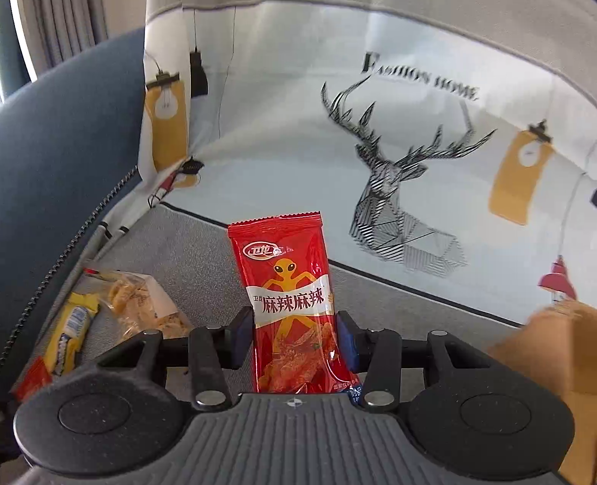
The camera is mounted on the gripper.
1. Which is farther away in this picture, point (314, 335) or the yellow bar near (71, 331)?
The yellow bar near (71, 331) is the more distant one.
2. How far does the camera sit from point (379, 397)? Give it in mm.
Approximately 56 mm.
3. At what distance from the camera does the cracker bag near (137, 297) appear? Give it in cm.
It's about 14.8 cm away.
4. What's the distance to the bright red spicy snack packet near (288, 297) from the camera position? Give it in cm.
The bright red spicy snack packet near (288, 297) sits about 14.2 cm away.
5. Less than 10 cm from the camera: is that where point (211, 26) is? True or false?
false
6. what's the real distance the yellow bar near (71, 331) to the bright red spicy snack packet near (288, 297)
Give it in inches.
approx 6.9 in
